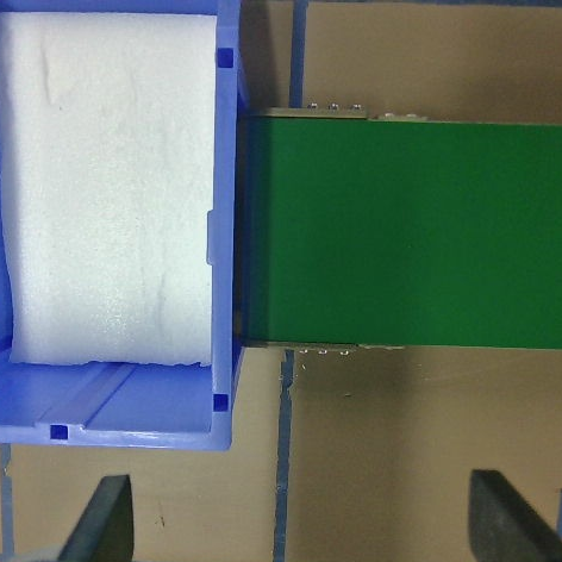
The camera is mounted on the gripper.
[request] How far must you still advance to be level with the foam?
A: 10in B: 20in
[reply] A
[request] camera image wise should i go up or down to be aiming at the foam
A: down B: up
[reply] B
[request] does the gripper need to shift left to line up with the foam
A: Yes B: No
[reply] A
